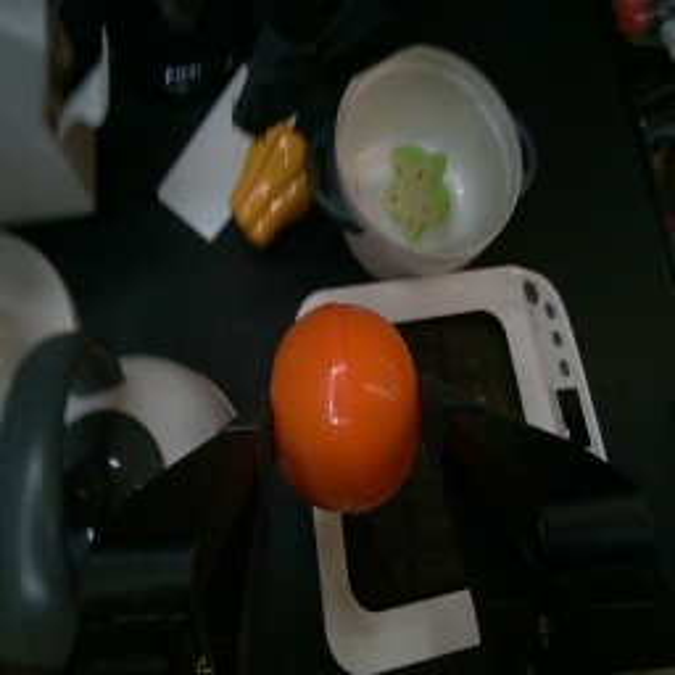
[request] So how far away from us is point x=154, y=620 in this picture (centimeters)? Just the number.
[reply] 6.9
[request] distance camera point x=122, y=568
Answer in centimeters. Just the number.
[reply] 6.9
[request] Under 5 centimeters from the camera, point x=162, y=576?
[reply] no
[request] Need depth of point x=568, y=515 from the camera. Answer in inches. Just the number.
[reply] 2.9
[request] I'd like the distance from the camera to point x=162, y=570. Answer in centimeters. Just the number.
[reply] 6.9
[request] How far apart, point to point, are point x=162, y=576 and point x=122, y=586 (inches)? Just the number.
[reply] 0.3
